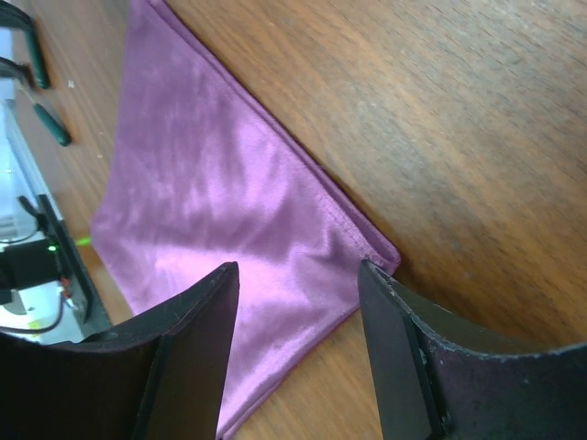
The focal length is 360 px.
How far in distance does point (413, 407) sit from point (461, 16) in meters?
0.11

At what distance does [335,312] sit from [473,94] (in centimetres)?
10.9

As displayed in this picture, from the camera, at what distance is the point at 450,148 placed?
0.12 m

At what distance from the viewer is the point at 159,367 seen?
67 millimetres

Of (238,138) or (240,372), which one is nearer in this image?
(238,138)

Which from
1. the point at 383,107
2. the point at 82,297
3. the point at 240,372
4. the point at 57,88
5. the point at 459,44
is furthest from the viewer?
the point at 82,297

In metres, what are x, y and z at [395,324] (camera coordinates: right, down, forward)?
(0.024, 0.025, 0.092)

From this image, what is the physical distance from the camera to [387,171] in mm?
142

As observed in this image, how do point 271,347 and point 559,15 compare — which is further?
point 271,347

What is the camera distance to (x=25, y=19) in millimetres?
406

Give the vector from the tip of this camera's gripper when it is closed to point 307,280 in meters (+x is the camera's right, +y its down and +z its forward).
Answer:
(0.005, 0.010, 0.031)

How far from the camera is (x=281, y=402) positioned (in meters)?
0.23

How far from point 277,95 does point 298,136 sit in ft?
0.08

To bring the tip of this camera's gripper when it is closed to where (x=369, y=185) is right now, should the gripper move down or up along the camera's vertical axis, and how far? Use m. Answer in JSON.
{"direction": "up", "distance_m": 0.034}

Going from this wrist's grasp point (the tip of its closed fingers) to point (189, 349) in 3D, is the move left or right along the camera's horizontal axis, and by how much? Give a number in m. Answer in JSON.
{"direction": "left", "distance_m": 0.025}

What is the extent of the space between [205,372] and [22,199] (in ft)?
1.88

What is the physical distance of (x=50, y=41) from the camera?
1.252 ft

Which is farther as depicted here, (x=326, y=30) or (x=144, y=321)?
(x=326, y=30)

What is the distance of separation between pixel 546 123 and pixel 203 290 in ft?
0.37

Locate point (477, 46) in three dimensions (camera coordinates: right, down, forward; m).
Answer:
(0.055, -0.056, 0.111)

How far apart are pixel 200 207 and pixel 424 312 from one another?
18.1 centimetres

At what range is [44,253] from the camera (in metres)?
0.48

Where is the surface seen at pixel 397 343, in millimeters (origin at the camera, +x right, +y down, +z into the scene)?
(24, 29, 90)

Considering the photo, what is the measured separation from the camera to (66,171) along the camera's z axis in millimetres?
446

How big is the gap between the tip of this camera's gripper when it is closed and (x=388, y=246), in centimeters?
3.8

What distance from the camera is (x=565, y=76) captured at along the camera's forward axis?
3.86 inches

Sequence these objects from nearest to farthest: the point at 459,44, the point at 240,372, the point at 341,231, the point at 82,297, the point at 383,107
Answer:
the point at 459,44 → the point at 383,107 → the point at 341,231 → the point at 240,372 → the point at 82,297
